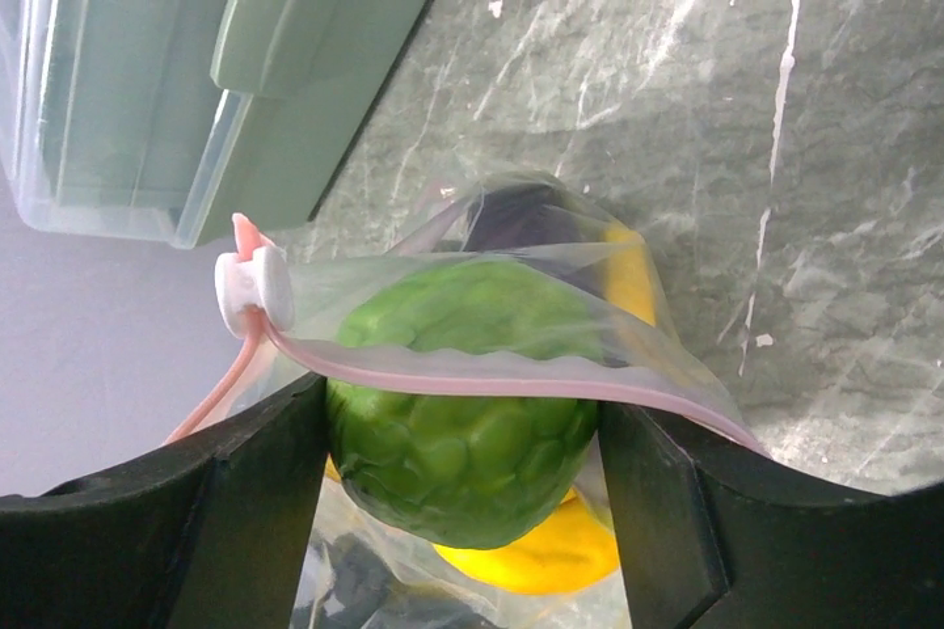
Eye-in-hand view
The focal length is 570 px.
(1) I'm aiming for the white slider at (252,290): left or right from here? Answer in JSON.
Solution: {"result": "left"}
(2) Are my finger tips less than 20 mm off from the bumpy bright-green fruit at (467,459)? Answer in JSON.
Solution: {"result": false}
